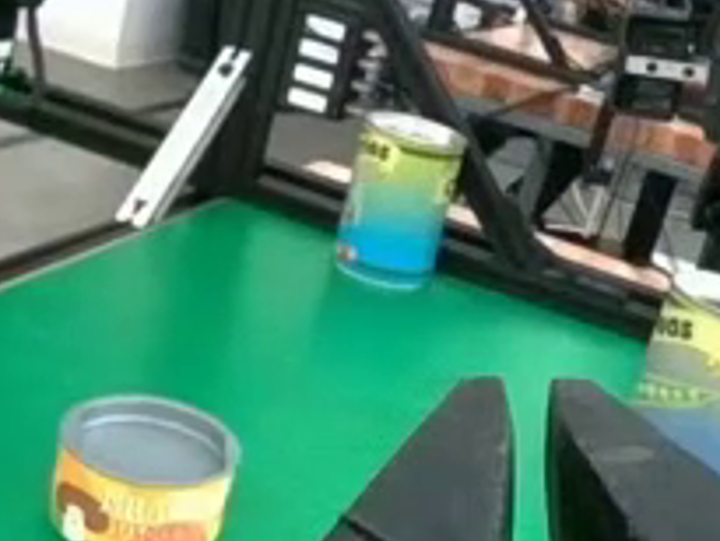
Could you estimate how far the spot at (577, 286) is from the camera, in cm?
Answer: 76.1cm
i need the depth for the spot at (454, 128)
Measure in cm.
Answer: 76.1cm
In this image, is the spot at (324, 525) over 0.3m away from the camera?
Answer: yes
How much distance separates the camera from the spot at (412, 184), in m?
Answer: 0.710m
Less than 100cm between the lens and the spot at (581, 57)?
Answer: no
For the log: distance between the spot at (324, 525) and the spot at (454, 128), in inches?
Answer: 14.8in
